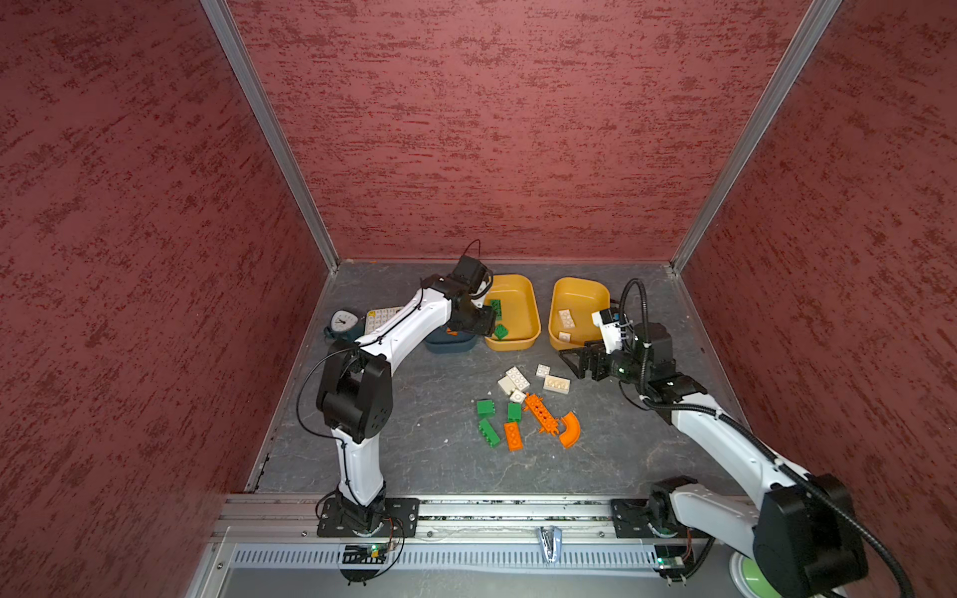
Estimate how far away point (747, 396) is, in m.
0.953
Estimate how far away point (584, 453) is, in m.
0.848
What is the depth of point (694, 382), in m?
0.618
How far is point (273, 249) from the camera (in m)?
0.942
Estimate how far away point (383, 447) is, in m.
0.850
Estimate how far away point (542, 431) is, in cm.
86.8
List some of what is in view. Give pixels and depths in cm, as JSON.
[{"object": "orange long lego beam", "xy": [534, 404], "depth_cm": 90.0}, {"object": "orange 2x4 lego", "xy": [513, 438], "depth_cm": 85.6}, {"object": "white 2x2 lego plate", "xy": [568, 322], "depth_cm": 106.8}, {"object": "white 2x4 lego brick", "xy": [514, 373], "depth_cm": 95.9}, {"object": "cream lego brick", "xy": [567, 320], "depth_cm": 107.3}, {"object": "orange curved lego piece", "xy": [569, 438], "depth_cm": 85.7}]
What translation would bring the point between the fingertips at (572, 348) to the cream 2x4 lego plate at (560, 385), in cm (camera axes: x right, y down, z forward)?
-0.6, 11.3, 10.7
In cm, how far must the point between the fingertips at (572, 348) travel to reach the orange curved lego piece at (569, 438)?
21.8
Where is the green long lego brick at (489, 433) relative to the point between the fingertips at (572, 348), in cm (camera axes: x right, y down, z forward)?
-19.2, 20.2, 1.1
